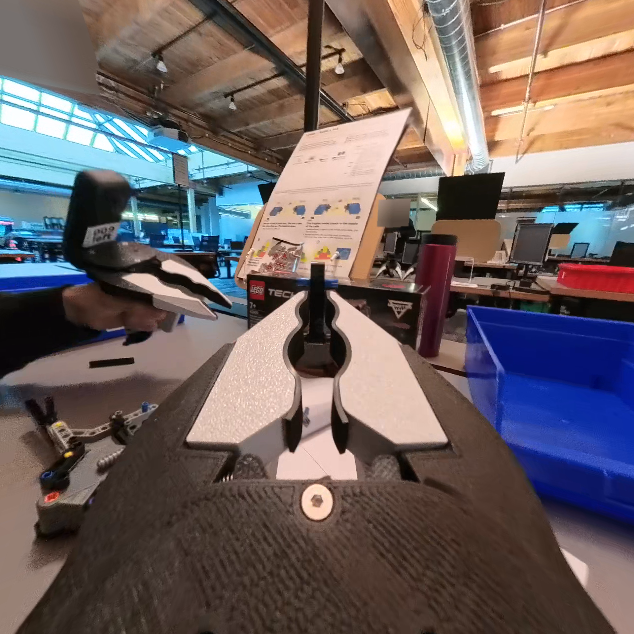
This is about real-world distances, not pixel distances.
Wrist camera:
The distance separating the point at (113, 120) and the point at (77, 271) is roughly 5.82 m.
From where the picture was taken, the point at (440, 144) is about 4.61 m away.
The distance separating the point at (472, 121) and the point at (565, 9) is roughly 1.13 m.
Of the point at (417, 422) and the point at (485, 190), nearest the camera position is the point at (417, 422).
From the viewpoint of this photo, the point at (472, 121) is 3.67 m away.
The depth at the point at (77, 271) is 1.11 m.
